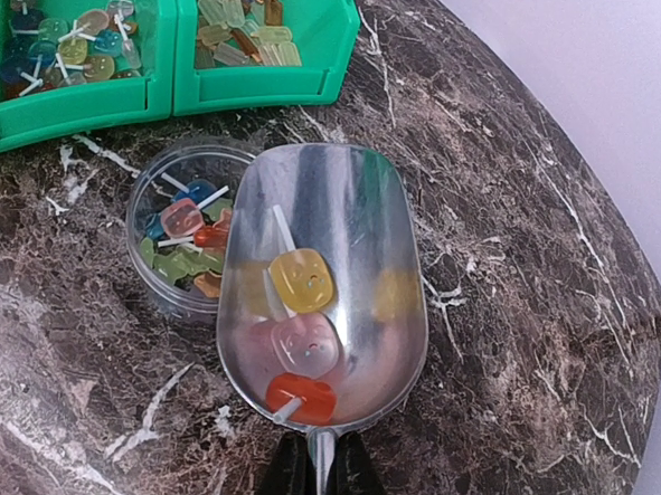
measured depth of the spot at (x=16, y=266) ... 16.7 centimetres
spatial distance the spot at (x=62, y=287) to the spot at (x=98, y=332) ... 3.4 centimetres
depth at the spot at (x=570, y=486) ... 26.8 centimetres
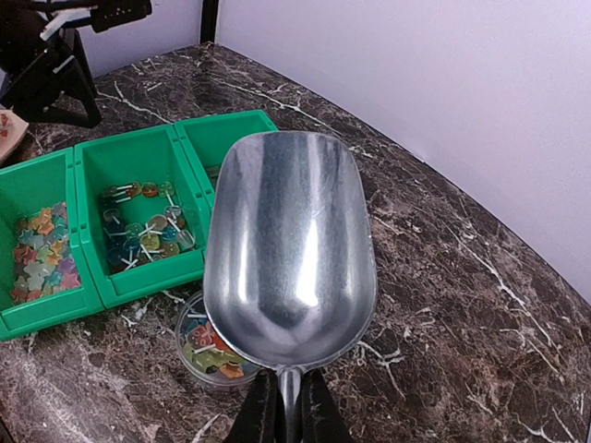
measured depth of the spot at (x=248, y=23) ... 65.3 centimetres
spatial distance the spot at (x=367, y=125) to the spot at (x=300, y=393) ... 57.7 centimetres
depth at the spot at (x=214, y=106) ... 52.2 centimetres
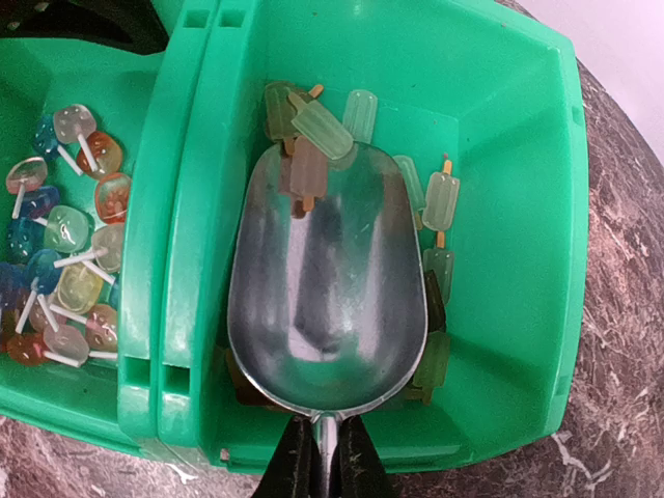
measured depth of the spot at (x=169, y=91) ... 7.5 centimetres
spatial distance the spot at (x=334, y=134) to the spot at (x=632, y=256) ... 28.1 centimetres
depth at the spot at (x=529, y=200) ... 11.2 centimetres
